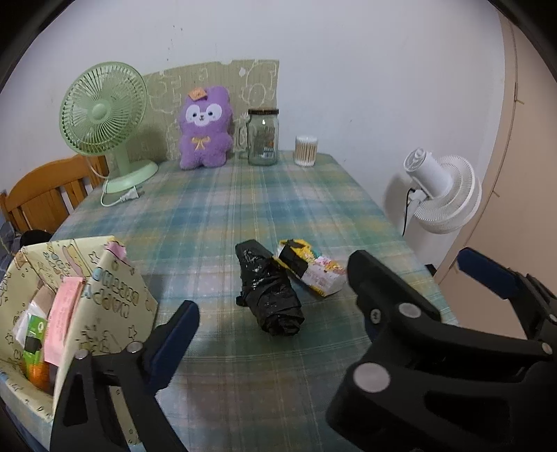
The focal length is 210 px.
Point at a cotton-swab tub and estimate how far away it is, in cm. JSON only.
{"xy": [306, 150], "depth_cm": 48.5}
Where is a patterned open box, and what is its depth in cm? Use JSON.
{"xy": [115, 289], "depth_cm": 12.3}
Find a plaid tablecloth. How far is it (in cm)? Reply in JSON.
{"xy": [223, 216], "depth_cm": 33.0}
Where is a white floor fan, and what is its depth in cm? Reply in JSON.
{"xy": [439, 191], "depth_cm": 51.6}
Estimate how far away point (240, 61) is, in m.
0.402
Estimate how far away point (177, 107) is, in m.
0.456
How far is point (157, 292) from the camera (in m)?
0.212
